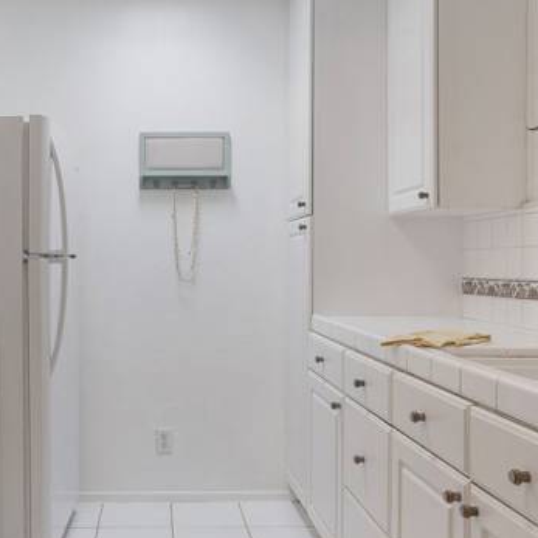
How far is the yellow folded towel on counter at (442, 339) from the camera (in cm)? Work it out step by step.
Endpoints: (383, 340), (491, 339)
Actual size ≈ 27.4 cm
Size in the image = √((491 − 383)² + (340 − 339)²) = 108 px
Focal length ≈ 910 px
Depth = focal length × actual size ÷ size in the image = 910 × 27.4 ÷ 108 = 230.9 cm
